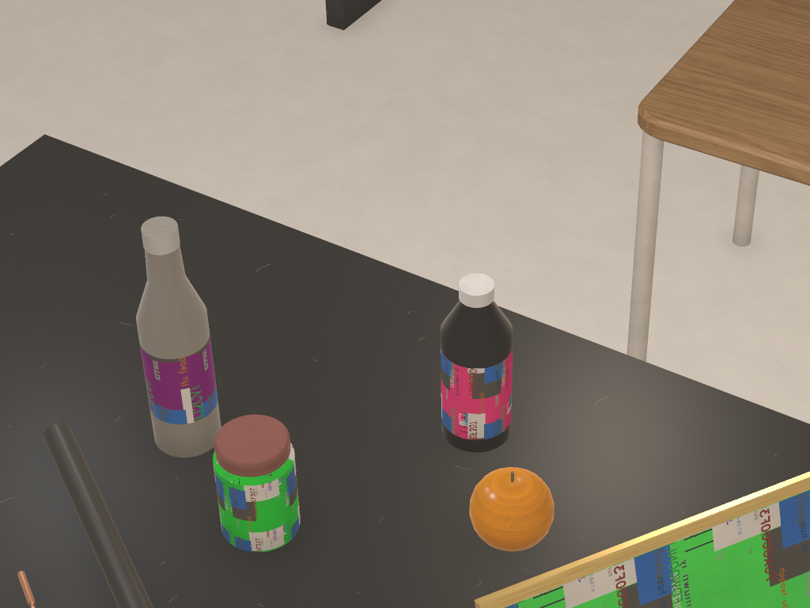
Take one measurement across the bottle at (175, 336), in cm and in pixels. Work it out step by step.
True size: about 5.9 cm
Edge pixels: (139, 341), (209, 332)
Size in the image = sqrt((209 - 139)^2 + (341 - 332)^2) = 71 px
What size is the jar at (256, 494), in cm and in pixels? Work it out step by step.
True size: about 11.5 cm
Edge pixels: (249, 414), (262, 551)
Size in the image = sqrt((262 - 249)^2 + (551 - 414)^2) = 138 px
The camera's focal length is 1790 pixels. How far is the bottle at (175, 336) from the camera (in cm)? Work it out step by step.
Distance = focal length * true size / size in the image = 1790 * 5.9 / 71 = 148.7 cm
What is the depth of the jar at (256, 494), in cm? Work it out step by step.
Distance = focal length * true size / size in the image = 1790 * 11.5 / 138 = 149.2 cm
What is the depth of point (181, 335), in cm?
149.5
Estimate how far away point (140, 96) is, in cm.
319.7
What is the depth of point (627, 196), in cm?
292.8
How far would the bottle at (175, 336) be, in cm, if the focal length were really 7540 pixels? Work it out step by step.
Distance = focal length * true size / size in the image = 7540 * 5.9 / 71 = 626.6 cm
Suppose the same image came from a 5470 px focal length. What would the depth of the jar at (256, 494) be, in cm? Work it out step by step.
Distance = focal length * true size / size in the image = 5470 * 11.5 / 138 = 455.8 cm
